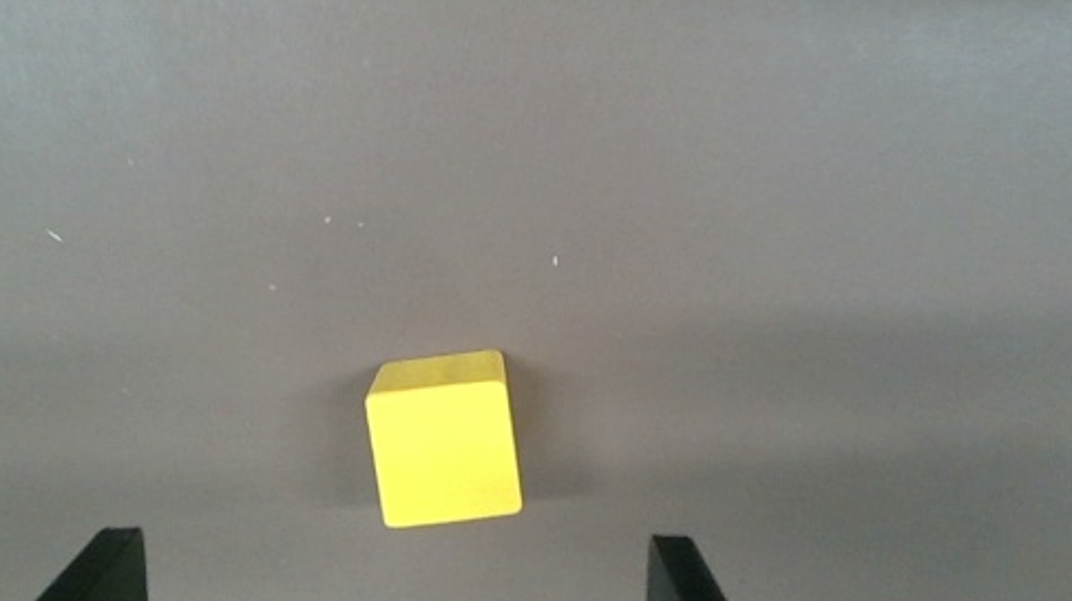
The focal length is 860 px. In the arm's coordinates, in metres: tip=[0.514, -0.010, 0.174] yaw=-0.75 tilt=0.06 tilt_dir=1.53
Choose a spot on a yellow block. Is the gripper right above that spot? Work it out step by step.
Yellow block: at (438, 412)
Where the gripper would land: (440, 390)
Offset right in the image: about 0.000 m
Offset up in the image: about -0.007 m
Image right, in the arm's axes = (cos(yaw), sin(yaw)) = (cos(-0.75), sin(-0.75)) = (0.732, -0.682)
Image up, in the arm's axes = (-sin(yaw), cos(yaw)) = (0.682, 0.732)
Move = offset right * image right + offset up * image up = 0.000 * (0.732, -0.682) + (-0.007) * (0.682, 0.732) = (-0.005, -0.005) m
Goal = tip + move = (0.514, -0.010) + (-0.005, -0.005) = (0.509, -0.015) m
Length of the move = sqrt((-0.005)^2 + (-0.005)^2) = 0.007 m
Lined up (within 0.02 m)? 0.007 < 0.02, so yes
